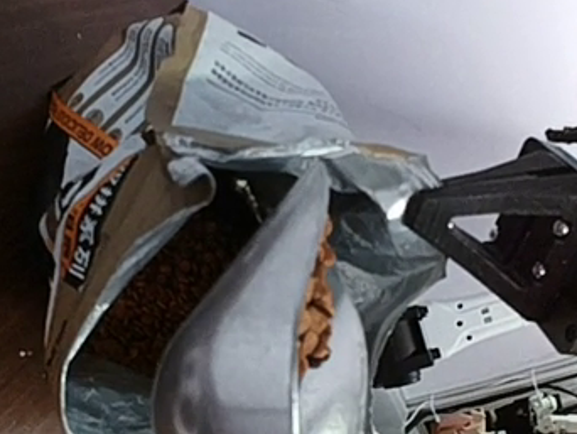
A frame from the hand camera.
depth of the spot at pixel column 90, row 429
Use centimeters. Approximately 18.9 centimeters.
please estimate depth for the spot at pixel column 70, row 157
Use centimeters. Approximately 32.0 centimeters.
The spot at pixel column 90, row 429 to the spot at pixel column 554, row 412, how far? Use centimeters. Approximately 133.5 centimeters.
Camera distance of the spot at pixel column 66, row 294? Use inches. Approximately 8.6 inches.
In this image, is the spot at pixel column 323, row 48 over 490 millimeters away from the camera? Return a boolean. True
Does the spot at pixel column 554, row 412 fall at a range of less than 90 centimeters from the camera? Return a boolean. False
